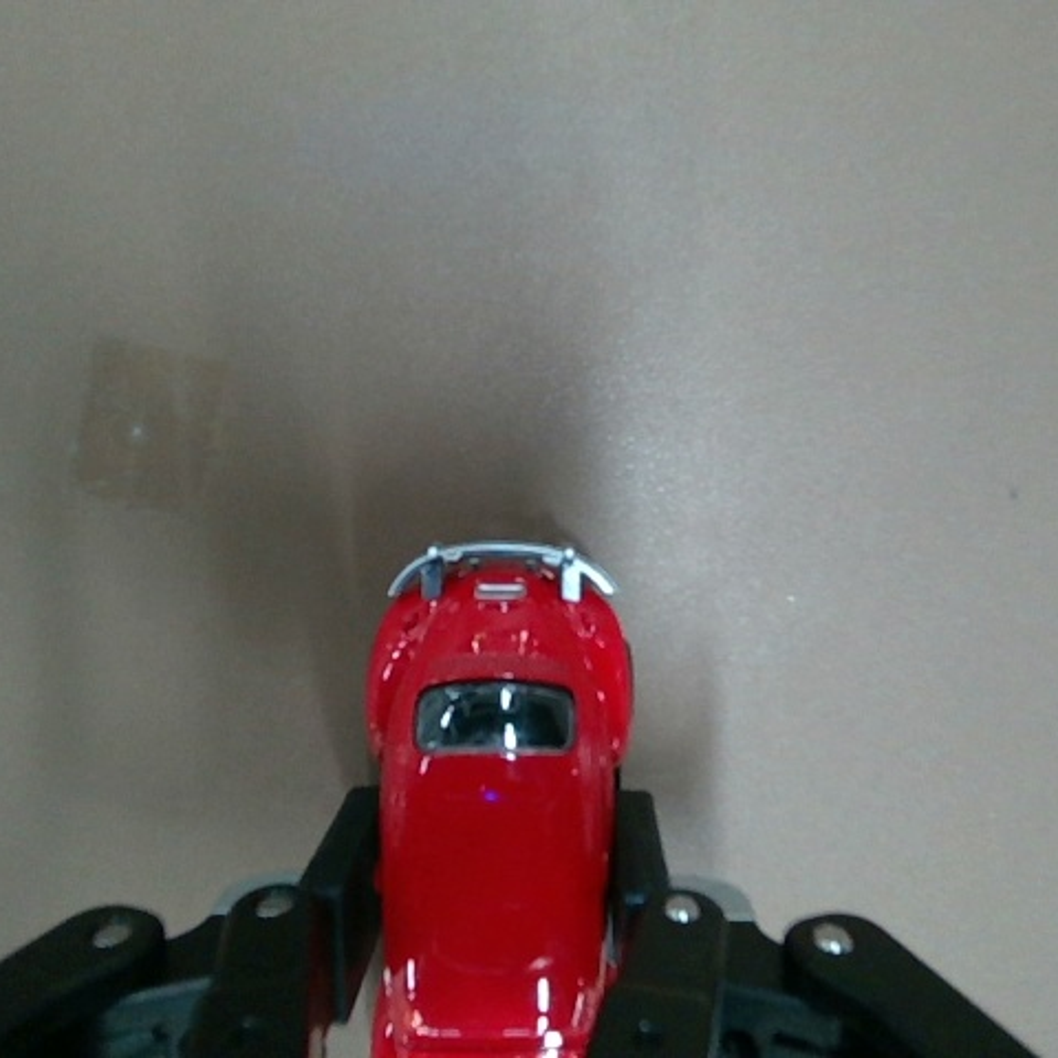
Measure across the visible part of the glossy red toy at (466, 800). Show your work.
Physical size ~ 3.5 cm
Opposite edges: (382, 800), (613, 800)
Apparent size = 613 - 382 = 231 px
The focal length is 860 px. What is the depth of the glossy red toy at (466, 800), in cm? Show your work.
Distance = focal length * physical size / apparent size = 860 * 3.5 / 231 = 13.0 cm
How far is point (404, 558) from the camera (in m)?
0.159
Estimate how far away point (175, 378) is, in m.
0.152
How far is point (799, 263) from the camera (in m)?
0.162
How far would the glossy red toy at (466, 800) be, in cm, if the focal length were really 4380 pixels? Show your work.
Distance = focal length * physical size / apparent size = 4380 * 3.5 / 231 = 66.4 cm
